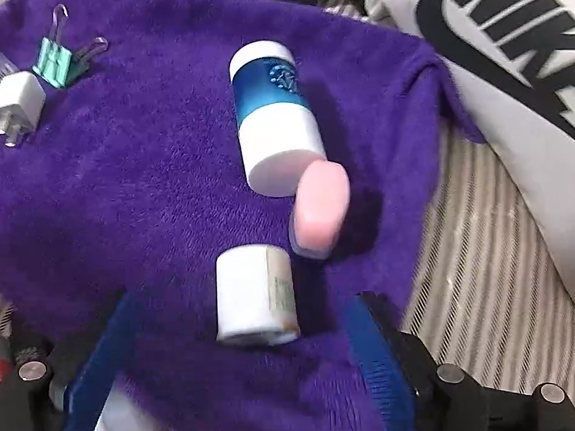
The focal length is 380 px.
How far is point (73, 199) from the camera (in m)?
0.182
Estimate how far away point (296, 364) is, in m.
0.127
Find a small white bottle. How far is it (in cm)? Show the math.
Position in the image: (255, 294)
Edge pixels: (217, 295), (294, 294)
Apparent size = sqrt((294 - 217)^2 + (295 - 294)^2) = 77 px
Real size: about 2.7 cm
Depth = focal length * real size / apparent size = 380 * 2.7 / 77 = 13.3 cm
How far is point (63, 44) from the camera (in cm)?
25.2
